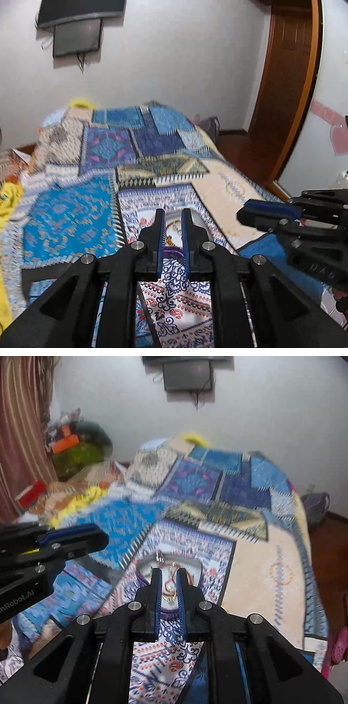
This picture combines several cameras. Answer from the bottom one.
The patchwork bedspread at <259, 570> or the surface at <177, 654>: which one is farther away from the camera? The patchwork bedspread at <259, 570>.
The shallow white tray at <192, 567> or the surface at <150, 530>: which one is farther away from the camera? The surface at <150, 530>.
The surface at <121, 438> or the surface at <125, 468>: which one is farther away from the camera? The surface at <121, 438>.
The surface at <119, 458> or the surface at <105, 436>: which one is farther away from the camera? The surface at <119, 458>.
I'd like the distance from the camera to the surface at <60, 598>. Roughly is fine. Say it as you would aloud. Two hundred twenty-three millimetres.
Quick check: how far is the patchwork bedspread at <259, 570> from the surface at <125, 468>? Roughly is fine. Say it as you would aloud. One thousand eighteen millimetres.
Estimate, in the real 3D scene, the distance from the surface at <150, 530> to the shallow white tray at <192, 567>. Roughly is fine. Say it as you would aloud. One hundred thirty-three millimetres.
